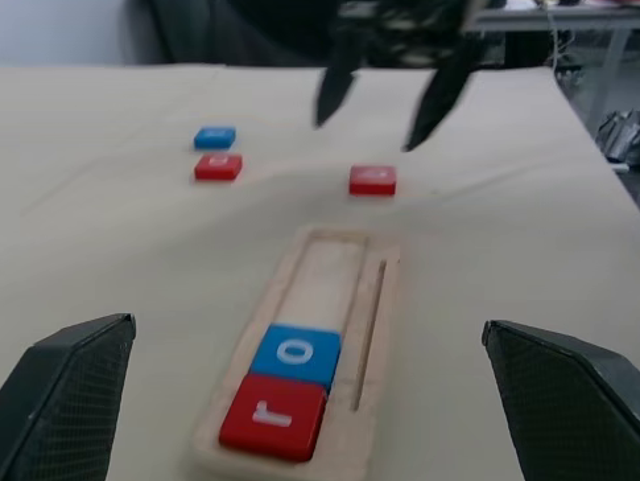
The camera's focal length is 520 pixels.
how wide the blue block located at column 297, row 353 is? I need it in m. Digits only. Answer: 0.030
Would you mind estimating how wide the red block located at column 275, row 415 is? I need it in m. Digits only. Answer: 0.030
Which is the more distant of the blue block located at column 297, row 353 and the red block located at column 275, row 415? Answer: blue block
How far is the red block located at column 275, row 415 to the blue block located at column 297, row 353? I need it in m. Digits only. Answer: 0.033
